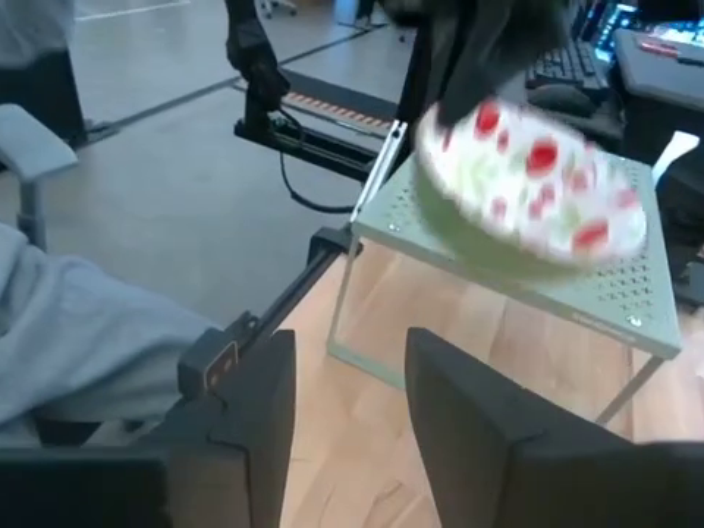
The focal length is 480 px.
Operator: Which one's further back, the surface at (x=585, y=253) or the surface at (x=239, y=283)?
Robot: The surface at (x=239, y=283).
Operator: need distance the tray at (x=533, y=294) to the surface at (x=671, y=437)
(Unit: metres)
Robot: 0.251 meters.
Operator: Does the camera see the surface at (x=480, y=143) at a greater distance than the tray at (x=533, y=294)? Write 1 for yes and 0 for no.
Robot: 0
